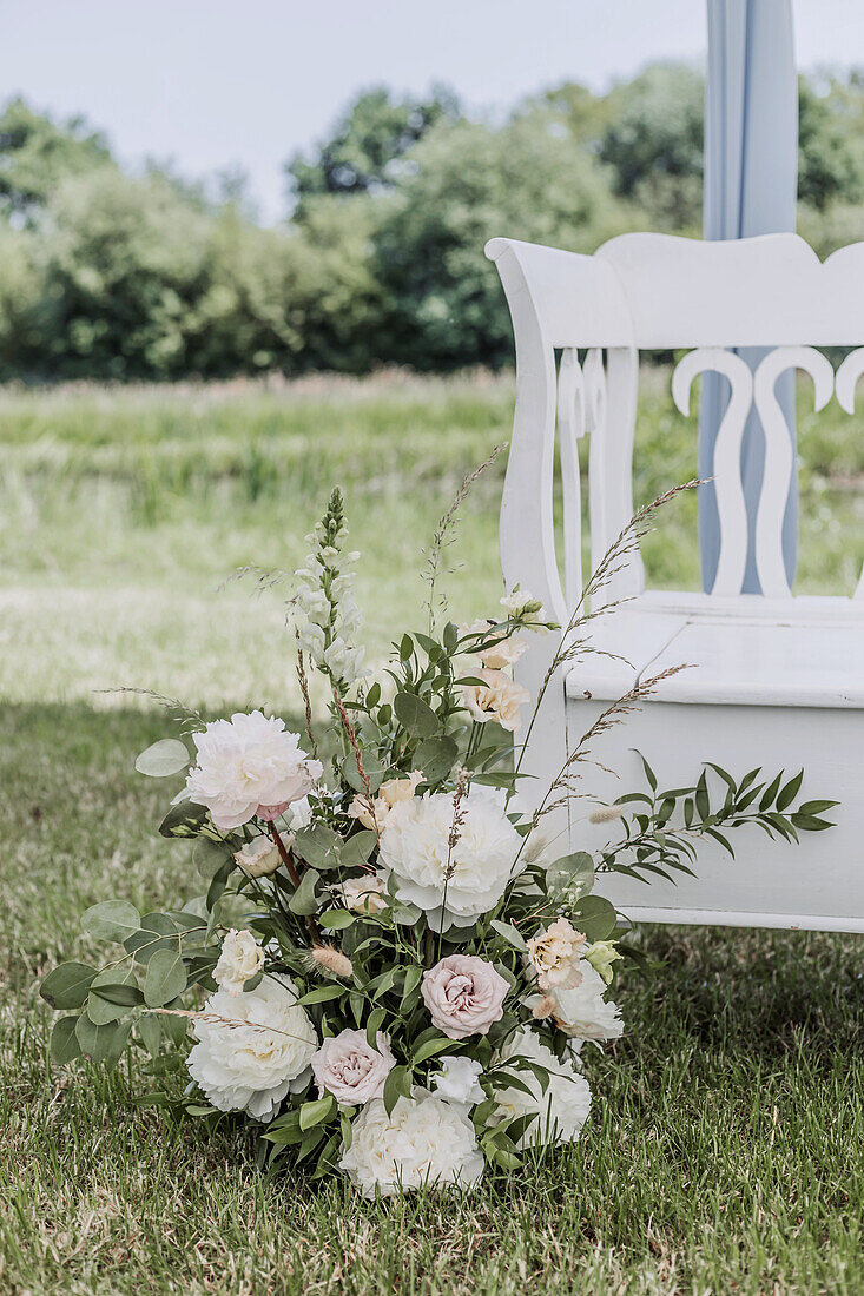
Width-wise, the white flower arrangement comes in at 0.71m.
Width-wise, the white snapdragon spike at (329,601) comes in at 0.06m.
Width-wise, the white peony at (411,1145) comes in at 0.13m.
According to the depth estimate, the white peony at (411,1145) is 1.90m from the camera.
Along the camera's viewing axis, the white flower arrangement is 1.91m out.
